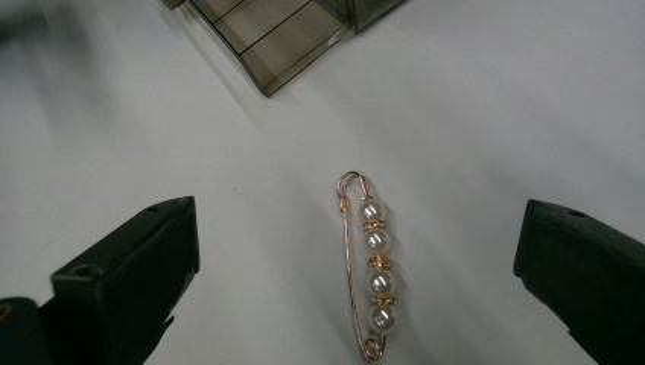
the surface at (534, 342) observed depth	11.3 centimeters
the surface at (44, 72) observed depth	24.1 centimeters
the surface at (165, 183) observed depth	17.7 centimeters
the surface at (574, 268) observed depth	7.3 centimeters
the surface at (449, 265) observed depth	12.9 centimeters
the surface at (600, 163) observed depth	13.1 centimeters
